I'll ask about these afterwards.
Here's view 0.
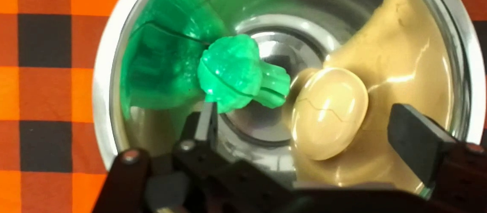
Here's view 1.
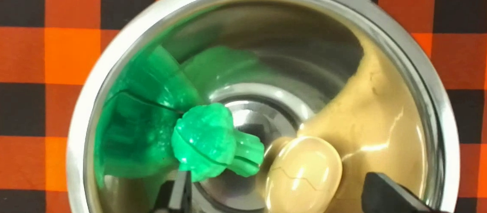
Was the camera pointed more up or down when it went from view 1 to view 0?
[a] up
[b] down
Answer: b
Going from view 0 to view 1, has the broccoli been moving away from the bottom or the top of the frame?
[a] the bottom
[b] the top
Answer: b
